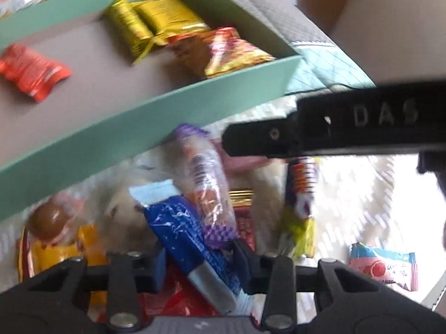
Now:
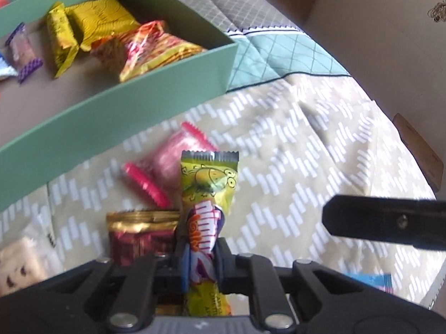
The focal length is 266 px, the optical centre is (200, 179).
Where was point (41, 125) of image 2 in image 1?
[150, 101]
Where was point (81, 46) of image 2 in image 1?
[156, 39]
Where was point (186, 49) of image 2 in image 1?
[261, 56]
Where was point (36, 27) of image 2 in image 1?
[98, 17]
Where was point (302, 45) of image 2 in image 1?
[341, 61]
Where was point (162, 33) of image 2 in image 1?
[238, 39]
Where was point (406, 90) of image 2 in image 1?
hidden
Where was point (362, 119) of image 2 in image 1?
hidden
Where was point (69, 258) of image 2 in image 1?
hidden
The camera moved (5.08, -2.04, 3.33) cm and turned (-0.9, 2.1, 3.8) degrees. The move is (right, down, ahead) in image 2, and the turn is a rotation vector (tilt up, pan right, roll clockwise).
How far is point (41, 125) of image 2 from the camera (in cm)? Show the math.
Match in image 1: (150, 101)
Lens distortion: too large to triangulate
Depth ≈ 13.4 cm
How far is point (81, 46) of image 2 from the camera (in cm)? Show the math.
Match in image 1: (156, 39)
Lens distortion: too large to triangulate
Depth ≈ 22.4 cm
